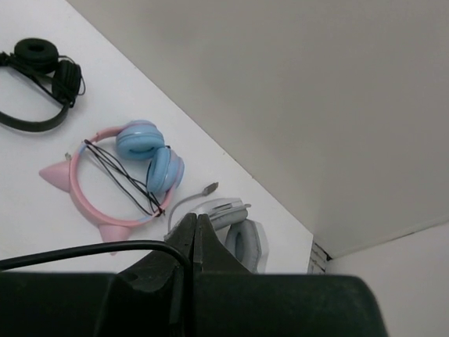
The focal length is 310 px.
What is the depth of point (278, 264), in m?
0.695
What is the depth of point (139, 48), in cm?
68.5
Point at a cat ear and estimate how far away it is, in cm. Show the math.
Location: (56, 174)
Edges: (41, 177), (69, 176)
Apparent size = √((69 − 41)² + (177 − 176)²) = 28 px
Real size ≈ 4.2 cm
Depth = focal length × real size ÷ apparent size = 310 × 4.2 ÷ 28 = 46.5 cm
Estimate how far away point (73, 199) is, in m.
0.477
